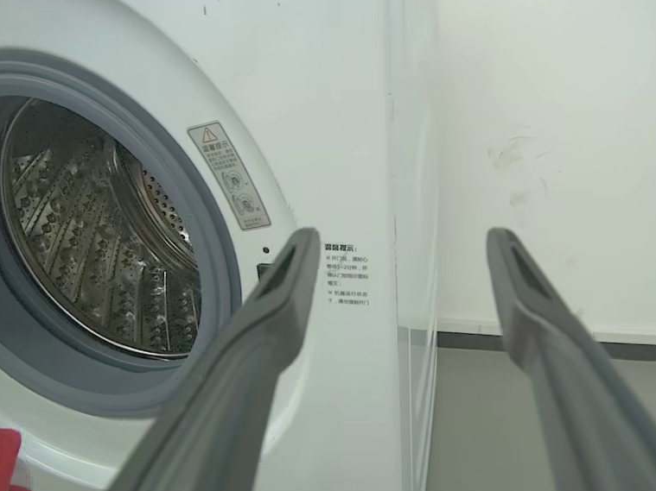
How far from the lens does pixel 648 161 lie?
725 mm

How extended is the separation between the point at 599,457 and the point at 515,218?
2.855ft

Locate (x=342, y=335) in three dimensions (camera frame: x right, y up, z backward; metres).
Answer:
(0.012, -0.067, -0.325)

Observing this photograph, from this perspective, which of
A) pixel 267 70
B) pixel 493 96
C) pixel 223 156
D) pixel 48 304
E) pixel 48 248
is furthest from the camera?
pixel 493 96

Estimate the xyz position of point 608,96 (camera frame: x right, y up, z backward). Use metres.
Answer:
(0.525, 0.281, -0.710)

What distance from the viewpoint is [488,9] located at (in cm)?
72.9

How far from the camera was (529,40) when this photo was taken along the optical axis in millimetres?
724

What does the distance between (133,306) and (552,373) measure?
0.767m

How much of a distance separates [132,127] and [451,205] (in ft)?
2.234

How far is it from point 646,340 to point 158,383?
93.1cm

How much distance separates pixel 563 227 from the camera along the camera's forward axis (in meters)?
0.822

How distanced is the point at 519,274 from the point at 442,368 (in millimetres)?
926

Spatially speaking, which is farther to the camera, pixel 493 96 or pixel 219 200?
pixel 493 96

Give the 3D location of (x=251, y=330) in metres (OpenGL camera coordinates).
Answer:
(-0.014, -0.016, -0.084)

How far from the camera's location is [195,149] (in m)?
0.323

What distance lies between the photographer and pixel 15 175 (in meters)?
0.540

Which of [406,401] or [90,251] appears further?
[90,251]

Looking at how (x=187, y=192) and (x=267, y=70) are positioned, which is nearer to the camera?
(x=267, y=70)

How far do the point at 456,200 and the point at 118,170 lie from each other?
0.641 metres

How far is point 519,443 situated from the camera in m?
0.734

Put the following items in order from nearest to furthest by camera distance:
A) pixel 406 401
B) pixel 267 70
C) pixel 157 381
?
pixel 267 70 < pixel 406 401 < pixel 157 381

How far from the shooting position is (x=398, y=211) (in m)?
0.288

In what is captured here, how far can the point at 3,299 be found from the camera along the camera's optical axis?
519mm
